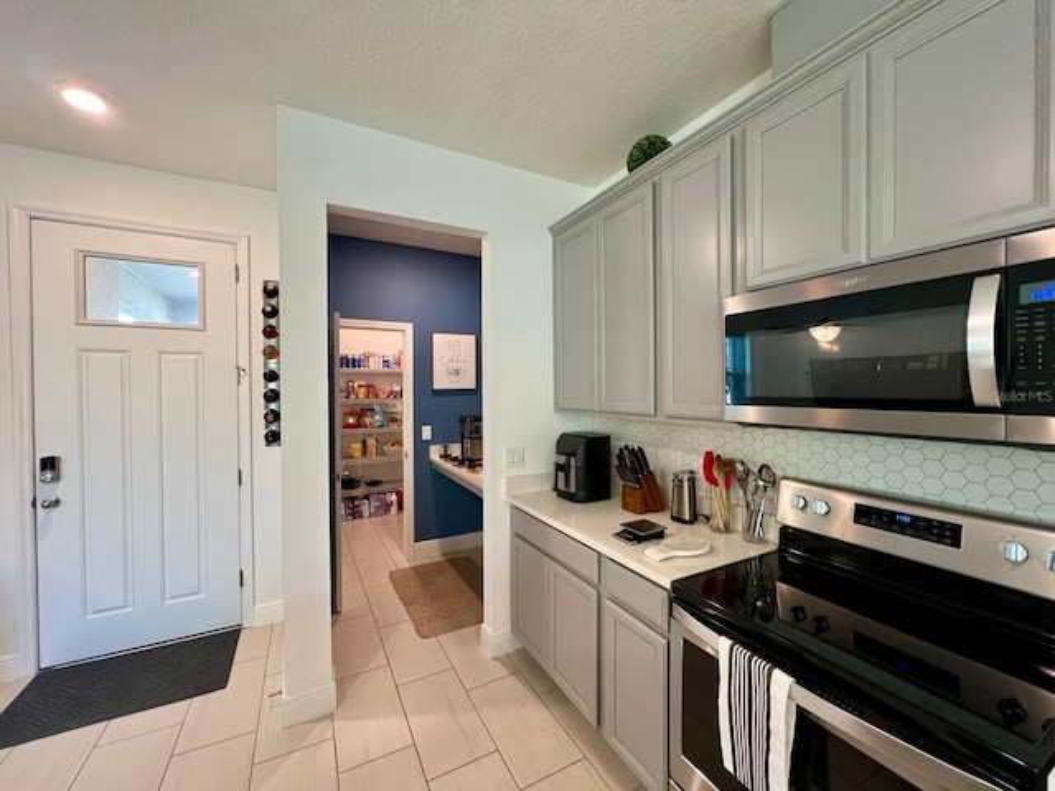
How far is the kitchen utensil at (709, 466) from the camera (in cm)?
181.1
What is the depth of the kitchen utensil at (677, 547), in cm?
155.1
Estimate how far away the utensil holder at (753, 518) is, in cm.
168.7
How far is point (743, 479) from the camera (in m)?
1.764
